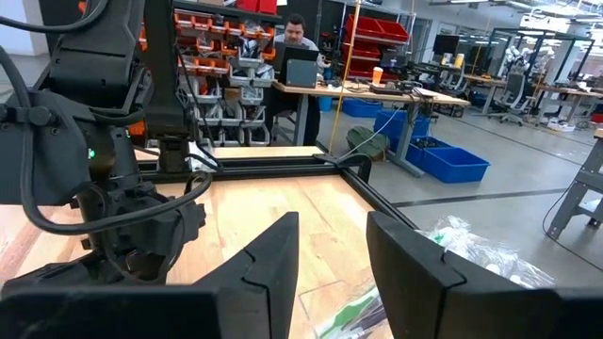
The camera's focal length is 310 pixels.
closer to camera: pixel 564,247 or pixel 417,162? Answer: pixel 564,247
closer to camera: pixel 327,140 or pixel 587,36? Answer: pixel 327,140
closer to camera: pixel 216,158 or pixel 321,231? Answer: pixel 321,231
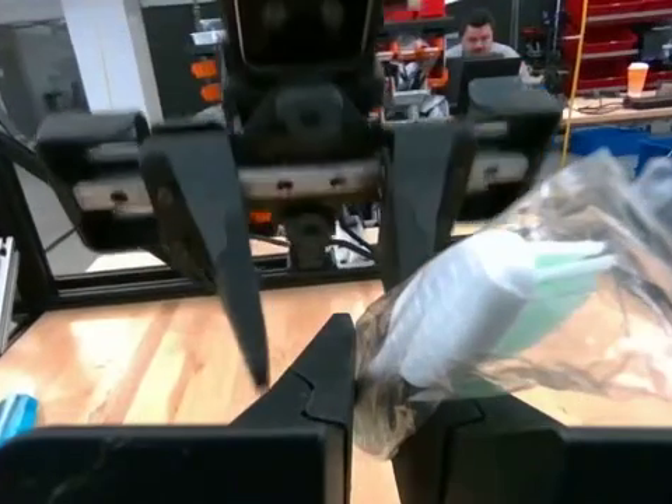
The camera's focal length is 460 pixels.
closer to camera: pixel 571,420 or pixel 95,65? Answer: pixel 571,420
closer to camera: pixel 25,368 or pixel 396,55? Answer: pixel 25,368
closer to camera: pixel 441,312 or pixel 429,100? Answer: pixel 441,312
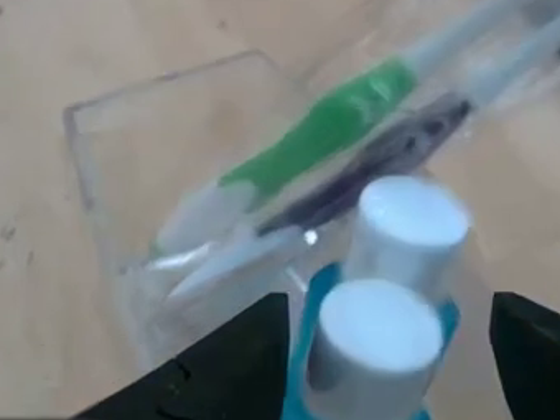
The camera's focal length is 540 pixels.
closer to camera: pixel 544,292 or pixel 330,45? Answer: pixel 544,292
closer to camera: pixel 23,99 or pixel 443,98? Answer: pixel 443,98
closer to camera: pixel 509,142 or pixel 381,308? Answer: pixel 381,308
